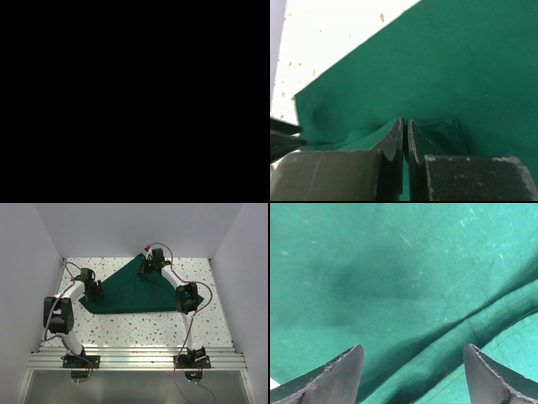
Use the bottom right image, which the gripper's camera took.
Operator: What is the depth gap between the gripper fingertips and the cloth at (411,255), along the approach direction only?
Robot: About 5.7cm
